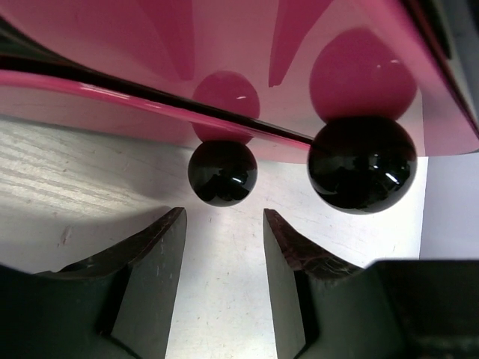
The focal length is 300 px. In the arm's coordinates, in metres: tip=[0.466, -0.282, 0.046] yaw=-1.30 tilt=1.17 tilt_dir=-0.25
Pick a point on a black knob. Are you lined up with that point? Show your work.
Black knob: at (361, 158)
Where the gripper would land if it went straight down: (194, 213)
Gap right in the picture: about -0.030 m (as if seen from straight overhead; perspective puts the point's pixel right of the landing spot)
Gap up in the picture: about 0.020 m
Picture right, in the arm's axes = (cos(yaw), sin(yaw)) = (cos(-1.30), sin(-1.30)) = (0.267, -0.964)
Picture up, in the arm's axes = (-sin(yaw), cos(yaw)) = (0.964, 0.267)
Move = gap right * picture right + gap up * picture up = -0.030 * (0.267, -0.964) + 0.020 * (0.964, 0.267) = (0.011, 0.034) m
New position = tip + move = (0.466, -0.282) + (0.011, 0.034) = (0.477, -0.248) m
Length of the move = sqrt(0.011^2 + 0.034^2) = 0.036 m
Lined up (within 0.02 m)? 0.036 >= 0.02, so no
